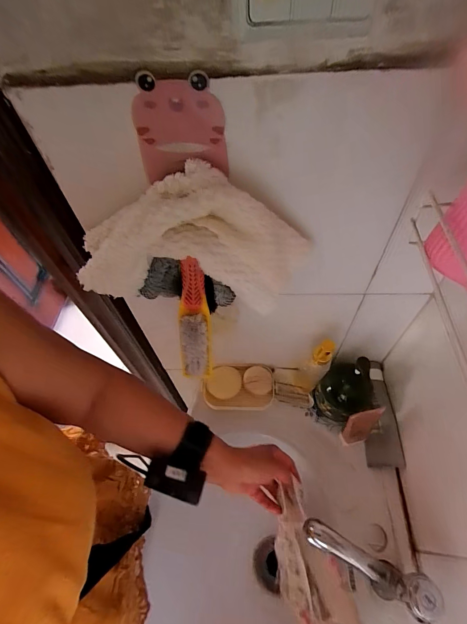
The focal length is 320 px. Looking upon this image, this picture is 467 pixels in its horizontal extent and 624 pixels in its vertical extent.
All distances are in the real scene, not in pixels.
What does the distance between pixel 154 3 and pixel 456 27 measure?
7.59 inches

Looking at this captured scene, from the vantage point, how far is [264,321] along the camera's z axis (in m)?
0.47

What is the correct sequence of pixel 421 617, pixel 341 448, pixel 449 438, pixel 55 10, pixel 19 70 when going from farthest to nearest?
pixel 341 448, pixel 449 438, pixel 421 617, pixel 19 70, pixel 55 10

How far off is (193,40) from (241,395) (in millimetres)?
505

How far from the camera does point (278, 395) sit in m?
0.59

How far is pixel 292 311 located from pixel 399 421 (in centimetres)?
26.0

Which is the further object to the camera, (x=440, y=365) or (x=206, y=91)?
(x=440, y=365)

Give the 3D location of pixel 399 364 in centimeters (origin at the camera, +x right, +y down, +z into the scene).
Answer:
(27.1, 8.4, 51.7)

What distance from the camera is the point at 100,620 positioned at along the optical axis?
29.9 cm

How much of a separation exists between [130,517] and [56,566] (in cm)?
22.4

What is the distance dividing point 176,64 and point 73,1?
0.07 m

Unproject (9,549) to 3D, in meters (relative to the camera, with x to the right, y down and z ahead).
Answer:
(-0.145, 0.153, 0.205)

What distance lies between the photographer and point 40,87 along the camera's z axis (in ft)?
0.78

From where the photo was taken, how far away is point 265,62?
223mm

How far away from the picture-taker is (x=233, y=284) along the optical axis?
0.29 metres

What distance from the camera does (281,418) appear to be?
591mm

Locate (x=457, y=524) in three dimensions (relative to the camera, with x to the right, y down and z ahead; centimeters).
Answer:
(29.3, 27.7, 41.5)

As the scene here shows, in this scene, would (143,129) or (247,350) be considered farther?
(247,350)

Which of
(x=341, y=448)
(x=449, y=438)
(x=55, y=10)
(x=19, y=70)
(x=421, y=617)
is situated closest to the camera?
(x=55, y=10)

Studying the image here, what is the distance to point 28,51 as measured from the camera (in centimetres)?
22.7

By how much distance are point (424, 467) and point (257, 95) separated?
1.711 feet

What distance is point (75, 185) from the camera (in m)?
0.30

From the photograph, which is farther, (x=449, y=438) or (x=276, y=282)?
(x=449, y=438)
